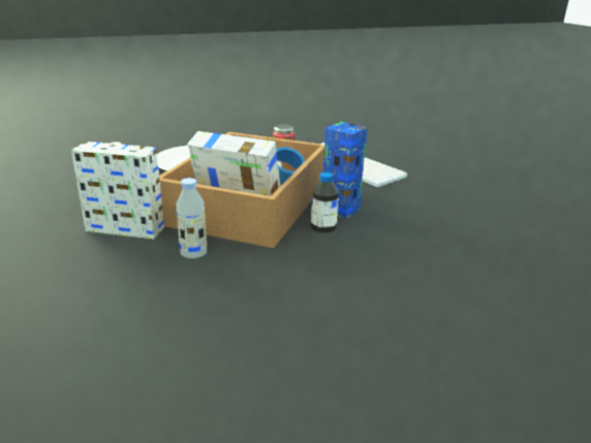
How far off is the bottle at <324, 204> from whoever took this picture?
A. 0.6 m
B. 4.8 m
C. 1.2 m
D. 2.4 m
C
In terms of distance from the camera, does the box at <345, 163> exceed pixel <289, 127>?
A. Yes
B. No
B
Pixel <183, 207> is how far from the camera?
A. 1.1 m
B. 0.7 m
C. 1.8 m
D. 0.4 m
A
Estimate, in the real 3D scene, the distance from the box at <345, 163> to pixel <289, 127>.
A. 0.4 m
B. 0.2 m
A
